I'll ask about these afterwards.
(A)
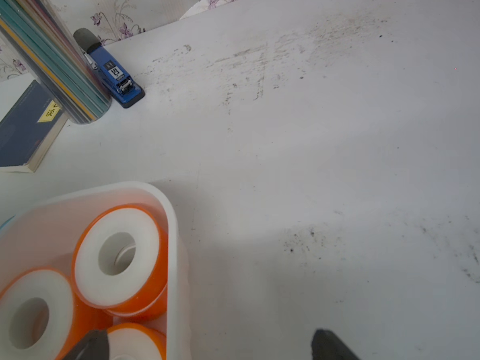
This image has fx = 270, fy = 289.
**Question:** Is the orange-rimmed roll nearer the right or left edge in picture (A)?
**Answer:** Left.

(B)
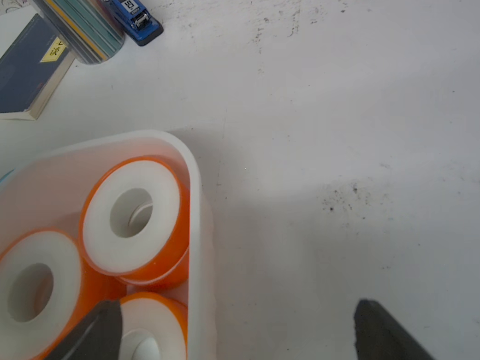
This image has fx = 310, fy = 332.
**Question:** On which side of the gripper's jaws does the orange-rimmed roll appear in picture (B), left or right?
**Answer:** Left.

